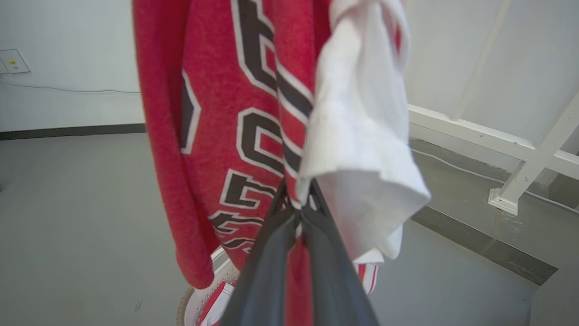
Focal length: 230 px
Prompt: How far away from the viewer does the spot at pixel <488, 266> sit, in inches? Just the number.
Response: 21.7

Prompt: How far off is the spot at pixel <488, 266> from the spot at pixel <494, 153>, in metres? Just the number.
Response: 0.397

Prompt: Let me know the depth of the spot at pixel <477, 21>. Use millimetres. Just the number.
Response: 654

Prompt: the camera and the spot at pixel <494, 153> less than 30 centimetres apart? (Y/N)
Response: N

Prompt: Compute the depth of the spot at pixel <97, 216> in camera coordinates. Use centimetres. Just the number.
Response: 66.2

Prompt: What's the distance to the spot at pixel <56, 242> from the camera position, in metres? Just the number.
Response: 0.592

